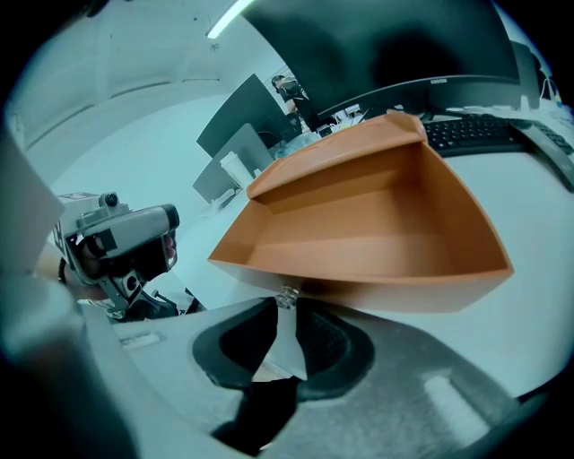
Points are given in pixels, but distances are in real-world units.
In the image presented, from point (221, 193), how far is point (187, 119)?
210.8 centimetres

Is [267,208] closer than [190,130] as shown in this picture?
Yes

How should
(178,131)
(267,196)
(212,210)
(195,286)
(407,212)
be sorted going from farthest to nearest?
(178,131) → (212,210) → (195,286) → (267,196) → (407,212)

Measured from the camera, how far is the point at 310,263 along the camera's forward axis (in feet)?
0.469

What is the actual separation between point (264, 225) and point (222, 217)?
1.419 feet

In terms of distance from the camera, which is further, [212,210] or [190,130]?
[190,130]

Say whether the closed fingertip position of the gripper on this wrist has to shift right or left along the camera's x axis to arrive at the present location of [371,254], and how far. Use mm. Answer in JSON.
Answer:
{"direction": "right", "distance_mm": 90}

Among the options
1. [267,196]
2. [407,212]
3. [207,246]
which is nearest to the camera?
[407,212]

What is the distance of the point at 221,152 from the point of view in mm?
656

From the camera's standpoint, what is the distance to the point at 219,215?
66.5 cm

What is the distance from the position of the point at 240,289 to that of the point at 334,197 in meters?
0.194

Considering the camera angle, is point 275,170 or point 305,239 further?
point 275,170

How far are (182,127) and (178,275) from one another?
8.250ft

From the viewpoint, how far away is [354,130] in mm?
178

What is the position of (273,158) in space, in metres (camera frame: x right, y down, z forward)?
(-0.071, -0.337, 0.598)

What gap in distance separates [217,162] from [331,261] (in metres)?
0.874

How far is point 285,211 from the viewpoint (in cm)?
24.4

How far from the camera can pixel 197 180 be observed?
0.920 meters

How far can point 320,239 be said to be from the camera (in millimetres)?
160

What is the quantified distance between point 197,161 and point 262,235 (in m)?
2.317

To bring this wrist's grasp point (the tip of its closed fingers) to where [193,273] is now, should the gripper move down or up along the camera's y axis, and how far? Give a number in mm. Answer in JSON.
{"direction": "down", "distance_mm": 75}

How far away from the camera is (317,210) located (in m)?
0.201

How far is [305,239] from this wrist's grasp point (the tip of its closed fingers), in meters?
0.084

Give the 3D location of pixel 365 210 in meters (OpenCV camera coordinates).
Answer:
(0.093, -0.022, 0.148)

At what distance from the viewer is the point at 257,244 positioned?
0.765 ft

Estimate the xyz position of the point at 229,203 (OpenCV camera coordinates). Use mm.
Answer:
(-339, -144, 736)

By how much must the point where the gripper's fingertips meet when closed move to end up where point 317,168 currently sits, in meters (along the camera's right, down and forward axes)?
(0.042, -0.124, 0.040)
